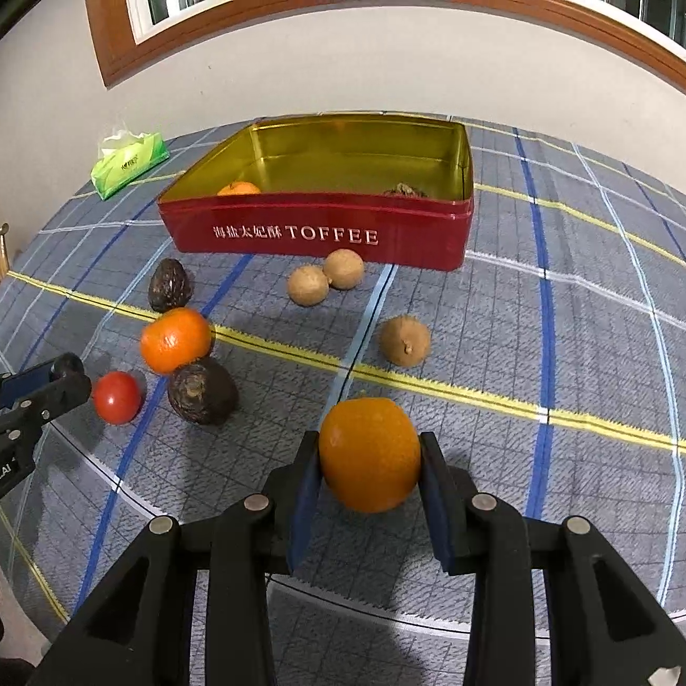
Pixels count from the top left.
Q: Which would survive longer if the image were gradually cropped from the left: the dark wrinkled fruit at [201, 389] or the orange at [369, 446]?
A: the orange
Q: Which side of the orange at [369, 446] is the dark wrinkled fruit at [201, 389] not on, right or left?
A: right
